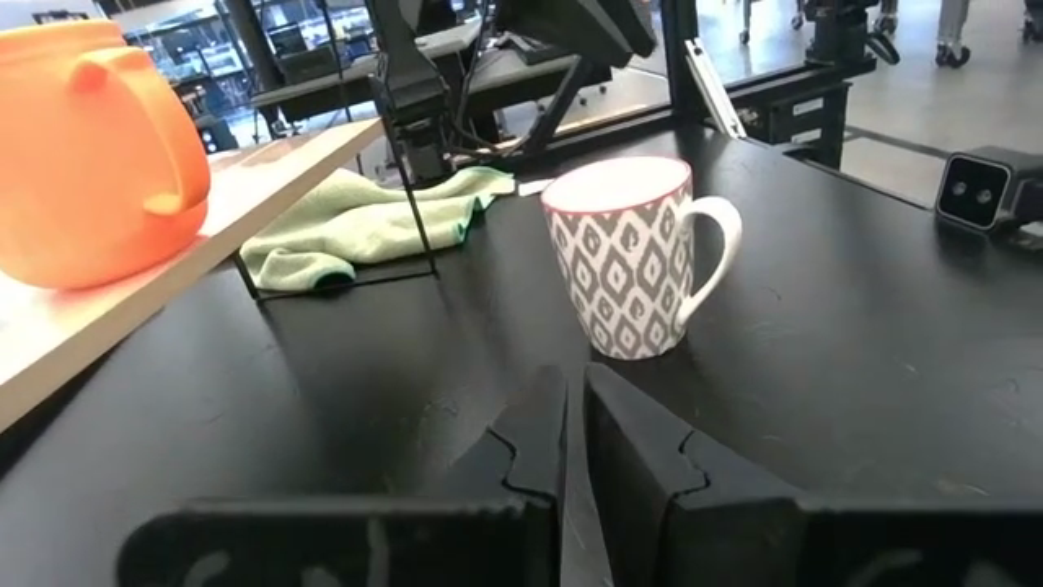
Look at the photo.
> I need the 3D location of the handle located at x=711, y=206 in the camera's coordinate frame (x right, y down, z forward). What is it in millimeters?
[96, -48, 271]
